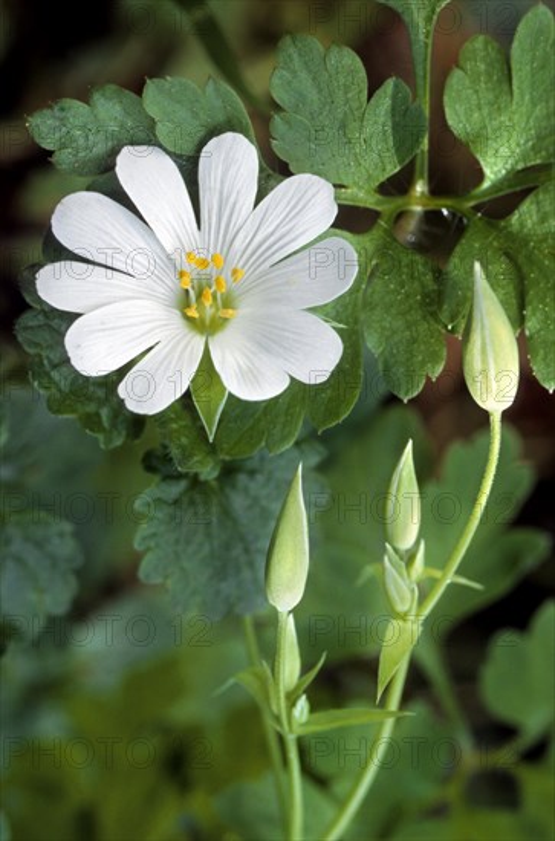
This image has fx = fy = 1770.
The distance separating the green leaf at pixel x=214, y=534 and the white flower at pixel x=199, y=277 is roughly 22 millimetres.
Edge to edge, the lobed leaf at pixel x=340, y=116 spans 12 millimetres.
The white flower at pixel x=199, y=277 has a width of 24 millimetres.
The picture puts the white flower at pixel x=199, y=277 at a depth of 139 millimetres.
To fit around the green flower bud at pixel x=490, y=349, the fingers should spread 4 millimetres.
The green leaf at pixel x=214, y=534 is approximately 16 millimetres in width.
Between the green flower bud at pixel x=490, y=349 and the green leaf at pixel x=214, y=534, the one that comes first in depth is the green flower bud.
